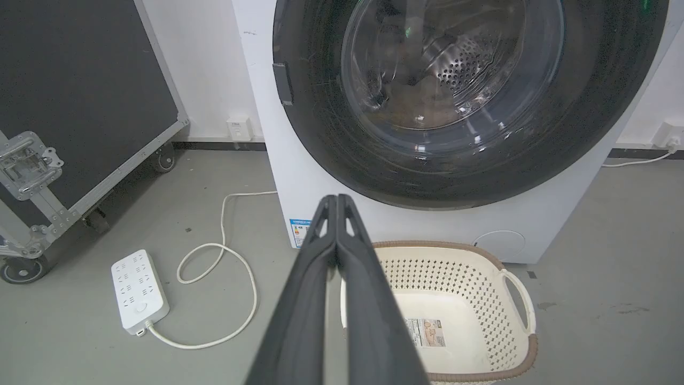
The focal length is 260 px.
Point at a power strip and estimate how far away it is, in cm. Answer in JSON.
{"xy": [141, 298], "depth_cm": 61.9}
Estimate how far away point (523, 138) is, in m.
0.394
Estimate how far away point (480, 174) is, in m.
0.434
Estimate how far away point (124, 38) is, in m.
0.817
